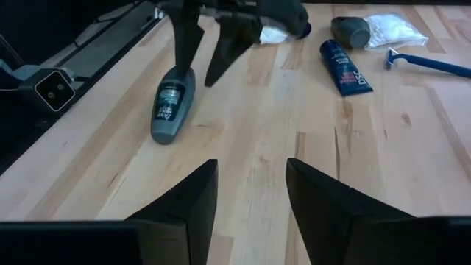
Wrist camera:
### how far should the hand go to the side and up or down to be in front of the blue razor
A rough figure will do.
30 centimetres right / 2 centimetres up.

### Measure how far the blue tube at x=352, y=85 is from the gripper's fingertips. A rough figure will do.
27 centimetres.

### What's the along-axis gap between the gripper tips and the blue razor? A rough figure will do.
24 centimetres.

